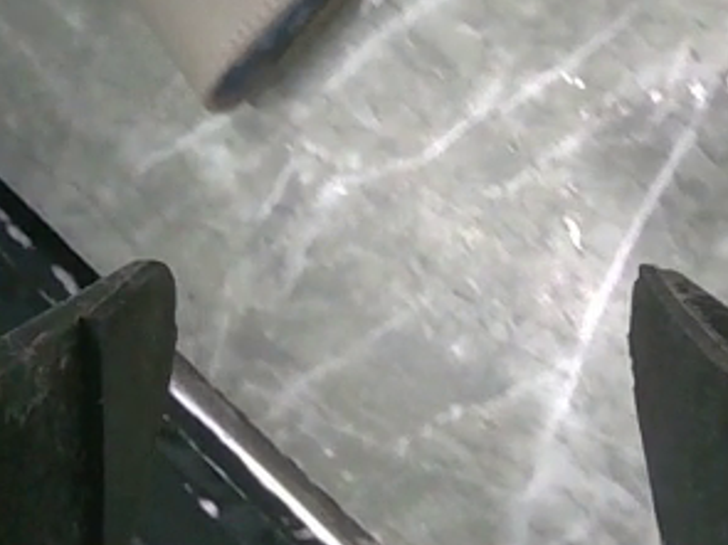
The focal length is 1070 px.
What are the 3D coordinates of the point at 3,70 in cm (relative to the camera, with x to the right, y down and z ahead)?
(-10.3, -5.8, 31.1)

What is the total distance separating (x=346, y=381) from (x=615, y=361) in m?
0.067

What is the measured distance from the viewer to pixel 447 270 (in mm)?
239

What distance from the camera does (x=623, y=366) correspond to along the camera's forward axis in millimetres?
219

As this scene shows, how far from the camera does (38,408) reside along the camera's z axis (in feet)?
0.344

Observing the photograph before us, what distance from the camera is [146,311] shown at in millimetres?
141

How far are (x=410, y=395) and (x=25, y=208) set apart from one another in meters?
0.134

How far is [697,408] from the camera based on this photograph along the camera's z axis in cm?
11.0

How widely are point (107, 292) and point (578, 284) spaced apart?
11.5 centimetres

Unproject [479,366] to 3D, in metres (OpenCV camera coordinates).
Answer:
(0.026, 0.020, 0.237)

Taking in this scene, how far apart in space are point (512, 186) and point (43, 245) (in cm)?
14.6

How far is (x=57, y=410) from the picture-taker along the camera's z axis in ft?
0.360

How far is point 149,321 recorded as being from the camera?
0.464 ft

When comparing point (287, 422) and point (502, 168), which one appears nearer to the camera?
point (502, 168)

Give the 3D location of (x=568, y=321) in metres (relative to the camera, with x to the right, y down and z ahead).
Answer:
(0.043, 0.010, 0.224)

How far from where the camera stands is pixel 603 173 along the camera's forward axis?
216 mm

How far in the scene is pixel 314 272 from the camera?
0.258m

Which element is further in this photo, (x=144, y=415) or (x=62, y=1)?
(x=62, y=1)

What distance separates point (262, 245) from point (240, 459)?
0.055 metres

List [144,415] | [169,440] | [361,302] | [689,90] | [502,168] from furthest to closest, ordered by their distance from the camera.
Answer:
1. [169,440]
2. [361,302]
3. [502,168]
4. [689,90]
5. [144,415]

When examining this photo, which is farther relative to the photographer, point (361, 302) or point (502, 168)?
point (361, 302)

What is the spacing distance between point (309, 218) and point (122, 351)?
0.429ft

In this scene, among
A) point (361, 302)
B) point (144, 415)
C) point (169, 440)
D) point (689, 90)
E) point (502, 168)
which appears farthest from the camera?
point (169, 440)
